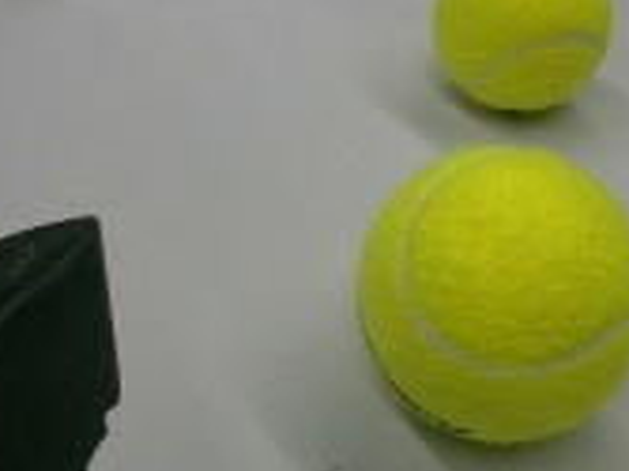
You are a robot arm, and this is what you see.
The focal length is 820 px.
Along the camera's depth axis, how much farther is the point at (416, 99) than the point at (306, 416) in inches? about 4.4 inches
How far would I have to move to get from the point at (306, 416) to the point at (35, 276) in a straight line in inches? about 5.1 inches
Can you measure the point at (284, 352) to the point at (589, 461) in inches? about 3.2 inches
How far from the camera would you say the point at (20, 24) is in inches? about 13.3 inches
